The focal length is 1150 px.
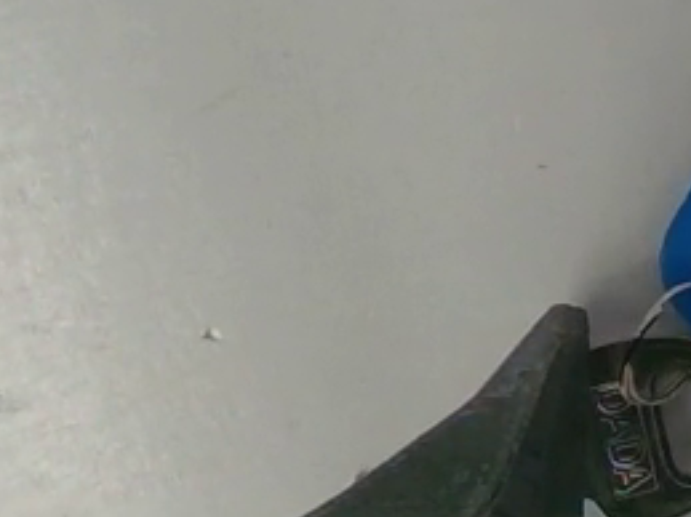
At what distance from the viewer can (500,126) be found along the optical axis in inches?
5.88

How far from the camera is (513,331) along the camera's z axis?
0.15 m

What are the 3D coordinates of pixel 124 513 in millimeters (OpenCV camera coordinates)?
(-27, 32, 162)

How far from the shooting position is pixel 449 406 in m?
0.15

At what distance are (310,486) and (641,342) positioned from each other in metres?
0.05

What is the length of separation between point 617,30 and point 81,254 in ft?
0.24

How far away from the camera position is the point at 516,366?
118 mm

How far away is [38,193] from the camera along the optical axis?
158mm

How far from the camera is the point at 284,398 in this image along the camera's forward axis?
0.16 metres

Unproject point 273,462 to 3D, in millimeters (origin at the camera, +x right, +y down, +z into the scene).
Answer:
(-8, 26, 159)

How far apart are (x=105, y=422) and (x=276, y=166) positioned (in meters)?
0.04

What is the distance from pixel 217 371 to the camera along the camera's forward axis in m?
0.16

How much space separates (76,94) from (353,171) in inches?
1.38

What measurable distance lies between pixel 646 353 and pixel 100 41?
0.258ft

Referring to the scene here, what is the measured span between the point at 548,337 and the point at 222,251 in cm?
4.7

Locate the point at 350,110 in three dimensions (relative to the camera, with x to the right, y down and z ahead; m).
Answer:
(0.001, -0.019, 0.152)

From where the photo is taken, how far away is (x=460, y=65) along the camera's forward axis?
14.9 cm

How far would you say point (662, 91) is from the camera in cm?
14.6
